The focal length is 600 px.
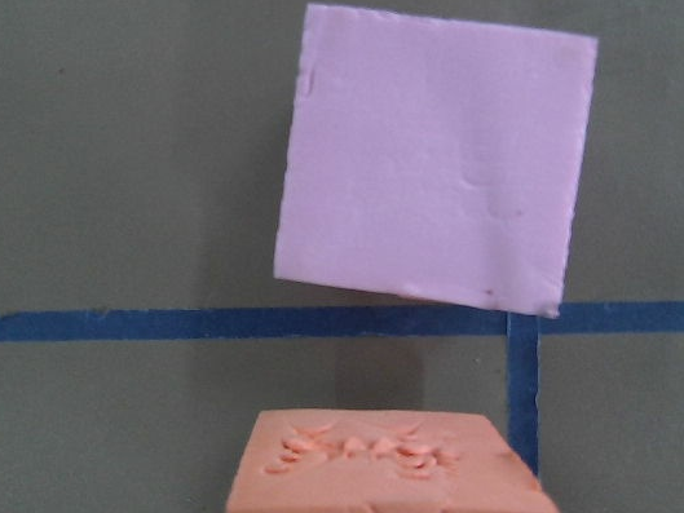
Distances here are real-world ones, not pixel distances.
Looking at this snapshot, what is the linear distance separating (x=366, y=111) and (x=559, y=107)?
0.041 meters

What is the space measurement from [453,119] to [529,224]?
0.027 meters

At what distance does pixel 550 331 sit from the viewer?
0.618 ft

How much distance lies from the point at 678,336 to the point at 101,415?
7.19 inches

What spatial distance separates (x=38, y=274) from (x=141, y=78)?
0.070 meters

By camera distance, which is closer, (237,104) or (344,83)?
(344,83)

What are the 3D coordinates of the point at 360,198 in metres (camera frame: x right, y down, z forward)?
(0.004, -0.012, 0.128)

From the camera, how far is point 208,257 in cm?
18.8

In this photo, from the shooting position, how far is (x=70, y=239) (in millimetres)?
188

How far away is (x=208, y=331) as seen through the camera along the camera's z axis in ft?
0.619

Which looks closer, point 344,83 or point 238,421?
point 344,83

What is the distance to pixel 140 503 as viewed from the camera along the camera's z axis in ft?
0.629

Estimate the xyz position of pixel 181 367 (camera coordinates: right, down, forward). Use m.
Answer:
(-0.051, 0.035, 0.189)

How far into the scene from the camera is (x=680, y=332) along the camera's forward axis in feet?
0.617

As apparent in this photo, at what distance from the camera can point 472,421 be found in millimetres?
155

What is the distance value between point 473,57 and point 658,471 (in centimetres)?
14.6

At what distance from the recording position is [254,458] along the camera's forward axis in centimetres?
13.2

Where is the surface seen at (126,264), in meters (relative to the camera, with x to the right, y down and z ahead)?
(-0.068, 0.002, 0.188)

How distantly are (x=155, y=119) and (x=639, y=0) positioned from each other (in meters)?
0.153

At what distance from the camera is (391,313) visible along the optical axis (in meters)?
0.188

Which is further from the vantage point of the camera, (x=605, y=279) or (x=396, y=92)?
(x=605, y=279)
